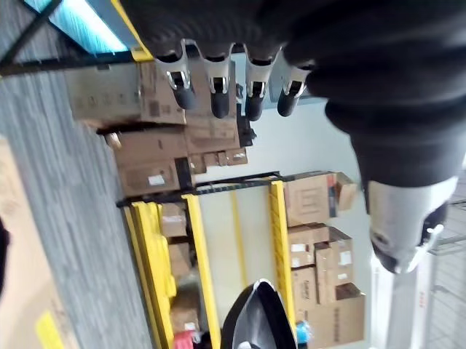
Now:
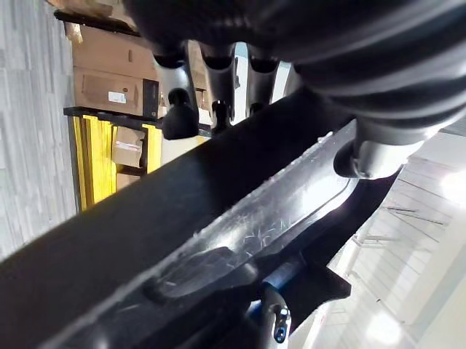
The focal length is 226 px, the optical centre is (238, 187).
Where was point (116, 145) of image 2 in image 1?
[163, 220]
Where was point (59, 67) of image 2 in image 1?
[106, 170]
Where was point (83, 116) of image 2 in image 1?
[132, 204]
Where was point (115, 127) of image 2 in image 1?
[159, 205]
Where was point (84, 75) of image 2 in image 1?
[127, 171]
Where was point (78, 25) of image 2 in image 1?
[115, 134]
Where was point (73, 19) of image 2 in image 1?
[111, 131]
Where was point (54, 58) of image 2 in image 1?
[102, 165]
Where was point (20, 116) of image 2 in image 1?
[85, 222]
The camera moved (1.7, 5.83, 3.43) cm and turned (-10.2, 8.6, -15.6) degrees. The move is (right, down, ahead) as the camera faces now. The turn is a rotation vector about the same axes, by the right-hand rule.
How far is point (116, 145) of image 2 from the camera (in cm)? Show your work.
In image 1: (163, 220)
Lens distortion: small
With the camera's turn undone = (163, 220) rotated by (10.2, -8.6, 15.6) degrees = (123, 153)
Shift in y = 153 − 145 = 8 px, too small to triangulate
Estimated depth ≈ 151.5 cm
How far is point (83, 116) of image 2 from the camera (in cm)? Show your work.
In image 1: (132, 204)
Lens distortion: small
With the camera's turn undone = (132, 204) rotated by (10.2, -8.6, 15.6) degrees = (90, 127)
Shift in y = 127 − 116 = 11 px
Pixels from centre = 127 − 187 = -60 px
Depth = (focal length × move down − pixels from centre × move ahead) ÷ shift = (226 × 5.83 − (-60) × 3.43) ÷ 11 = (1317.58 − (-205.8)) ÷ 11 = 1523.38 ÷ 11 = 138.5 cm
